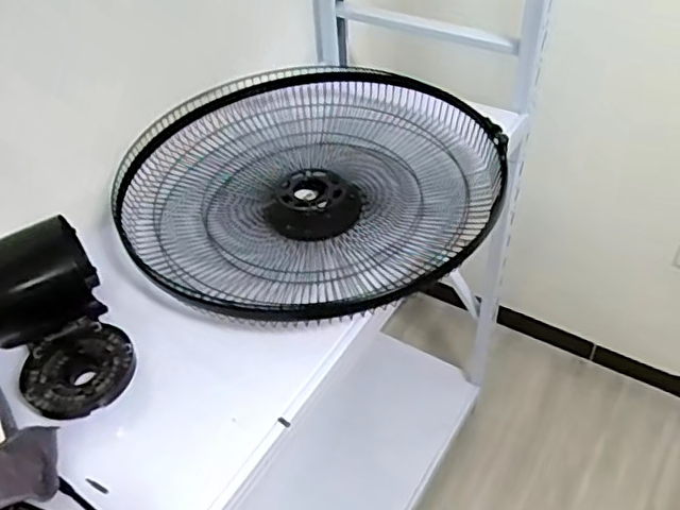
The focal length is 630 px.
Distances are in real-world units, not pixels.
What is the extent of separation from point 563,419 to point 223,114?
1.18m

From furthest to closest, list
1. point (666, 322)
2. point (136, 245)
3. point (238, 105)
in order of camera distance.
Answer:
1. point (666, 322)
2. point (238, 105)
3. point (136, 245)

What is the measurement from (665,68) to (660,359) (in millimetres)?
757

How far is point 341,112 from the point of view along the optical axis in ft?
3.32

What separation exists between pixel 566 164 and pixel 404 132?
850mm

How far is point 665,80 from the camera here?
4.973 ft

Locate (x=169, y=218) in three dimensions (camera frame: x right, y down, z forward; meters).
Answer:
(-0.230, -0.050, 0.847)

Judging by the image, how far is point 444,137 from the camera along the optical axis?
38.16 inches

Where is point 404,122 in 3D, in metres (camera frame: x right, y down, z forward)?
(0.102, -0.210, 0.998)

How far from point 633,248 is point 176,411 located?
1.40 metres

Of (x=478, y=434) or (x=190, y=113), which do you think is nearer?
(x=190, y=113)

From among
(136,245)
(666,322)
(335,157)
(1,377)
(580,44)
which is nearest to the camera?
(1,377)

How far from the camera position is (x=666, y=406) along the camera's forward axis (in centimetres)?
164.5

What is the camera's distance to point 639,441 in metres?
1.58

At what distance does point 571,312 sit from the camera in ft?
5.84

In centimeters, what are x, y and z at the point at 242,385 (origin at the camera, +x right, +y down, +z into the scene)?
(-11.7, 15.7, 75.7)

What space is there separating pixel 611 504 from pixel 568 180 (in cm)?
81.4

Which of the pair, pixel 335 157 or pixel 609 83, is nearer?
pixel 335 157

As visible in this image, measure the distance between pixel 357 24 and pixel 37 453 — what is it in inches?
37.00

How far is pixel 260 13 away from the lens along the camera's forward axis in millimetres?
1127

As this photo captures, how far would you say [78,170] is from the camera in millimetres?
858

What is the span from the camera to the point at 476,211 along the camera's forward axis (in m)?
0.84

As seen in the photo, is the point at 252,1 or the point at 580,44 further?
the point at 580,44
